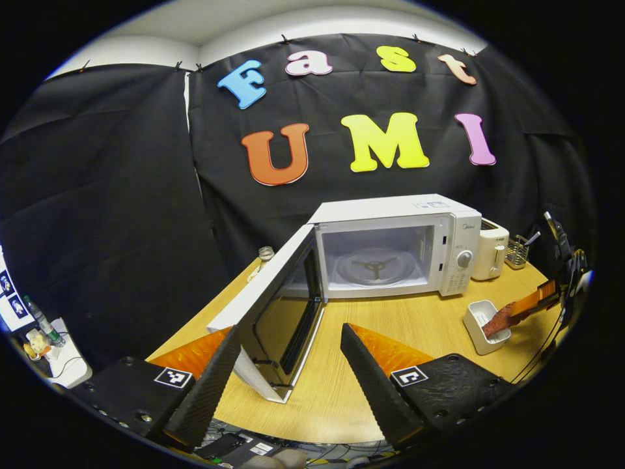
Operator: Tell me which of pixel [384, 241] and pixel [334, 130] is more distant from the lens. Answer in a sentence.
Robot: Comparing pixel [334, 130] and pixel [384, 241], the more distant object is pixel [334, 130].
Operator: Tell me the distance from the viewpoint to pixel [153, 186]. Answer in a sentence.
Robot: The distance from the camera to pixel [153, 186] comes out to 66.7 cm.
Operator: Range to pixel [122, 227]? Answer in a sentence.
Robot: In this image, the depth of pixel [122, 227] is roughly 56.2 cm.
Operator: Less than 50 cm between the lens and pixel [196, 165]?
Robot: no
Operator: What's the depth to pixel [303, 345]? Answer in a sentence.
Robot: The distance between the lens and pixel [303, 345] is 33.7 cm.
